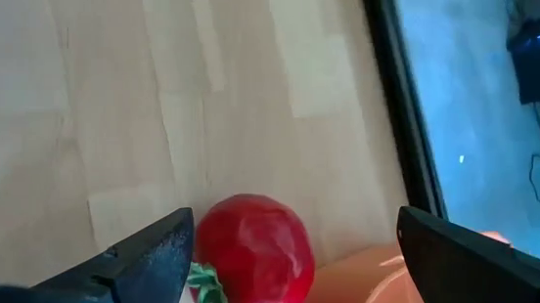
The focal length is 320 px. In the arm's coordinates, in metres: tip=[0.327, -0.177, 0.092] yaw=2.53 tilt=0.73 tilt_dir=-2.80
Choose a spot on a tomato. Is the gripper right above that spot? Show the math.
Tomato: pixel (253, 266)
Spot straight below the gripper: (244, 229)
Offset right in the image ≈ 0.003 m
Offset up in the image ≈ -0.016 m
Image right, in the arm's axes = (cos(yaw), sin(yaw)) = (cos(2.53), sin(2.53)) = (-0.819, 0.574)
Image up, in the arm's axes = (-sin(yaw), cos(yaw)) = (-0.574, -0.819)
Move = offset right × image right + offset up × image up = 0.003 × (-0.819, 0.574) + (-0.016) × (-0.574, -0.819) = (0.007, 0.015) m
Goal = tip + move = (0.327, -0.177) + (0.007, 0.015) = (0.334, -0.162) m
Length of the move = √(0.007² + 0.015²) = 0.017 m
Lined up (within 0.02 m)? 0.017 < 0.02, so yes
